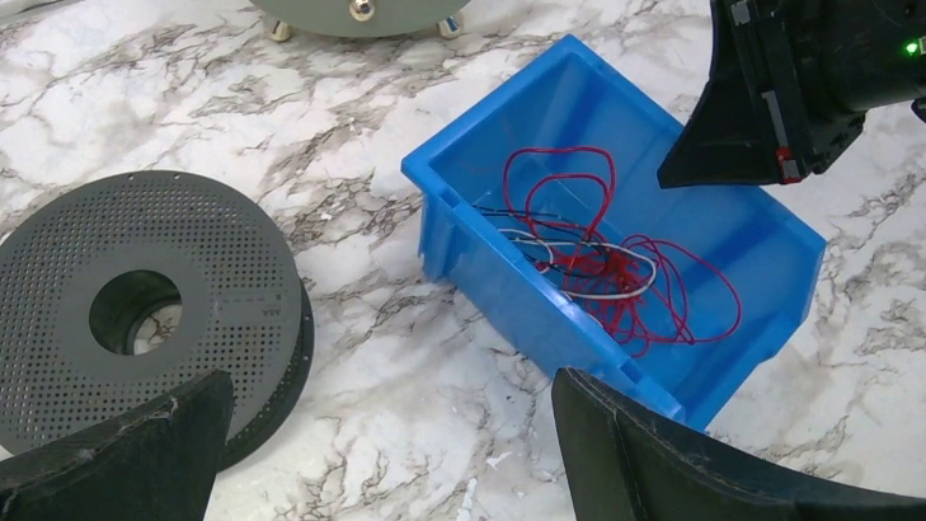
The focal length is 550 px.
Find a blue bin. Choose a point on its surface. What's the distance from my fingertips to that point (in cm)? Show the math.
Where the fingertips would meet: at (394, 381), depth: about 14.9 cm
Blue bin: at (568, 104), depth: about 38.3 cm
Ahead = object depth - fingertip depth = 38.3 - 14.9 = 23.4 cm
Right of the fingertips: about 11.0 cm
Down from the fingertips: about -16.3 cm
Straight-line distance = sqrt(ahead^2 + right^2 + down^2) = sqrt(23.4^2 + 11.0^2 + (-16.3)^2) = 30.6 cm
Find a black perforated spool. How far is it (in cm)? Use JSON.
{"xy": [149, 240], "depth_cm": 34.8}
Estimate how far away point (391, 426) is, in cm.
38.0
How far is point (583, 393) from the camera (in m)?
0.125
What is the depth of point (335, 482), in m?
0.366
